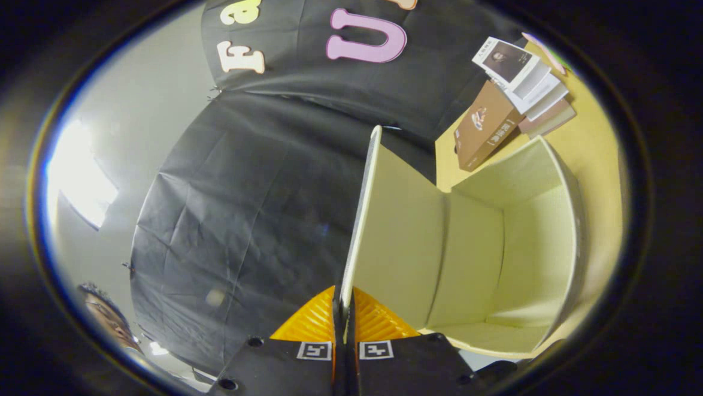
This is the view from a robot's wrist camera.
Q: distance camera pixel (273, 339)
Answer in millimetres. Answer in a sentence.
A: Seen from the camera, pixel (273, 339) lies at a depth of 57 millimetres.
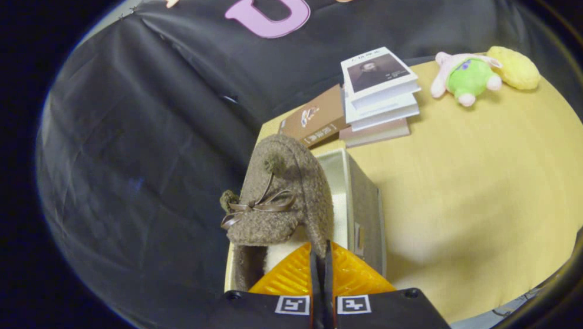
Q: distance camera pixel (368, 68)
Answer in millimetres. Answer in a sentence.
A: Seen from the camera, pixel (368, 68) lies at a depth of 443 millimetres.
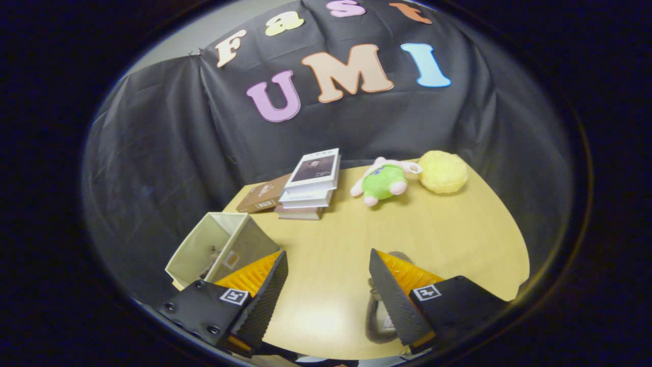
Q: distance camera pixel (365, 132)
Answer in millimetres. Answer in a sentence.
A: Seen from the camera, pixel (365, 132) lies at a depth of 770 millimetres.
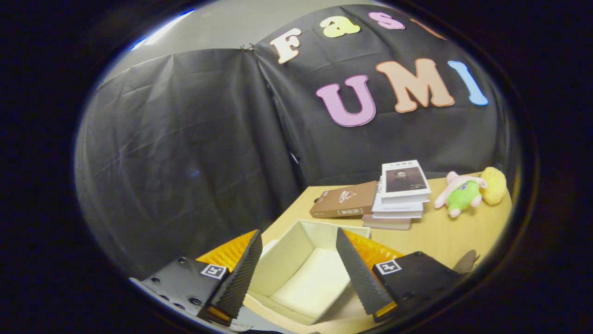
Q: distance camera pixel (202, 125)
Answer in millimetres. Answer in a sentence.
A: Seen from the camera, pixel (202, 125) lies at a depth of 636 millimetres.
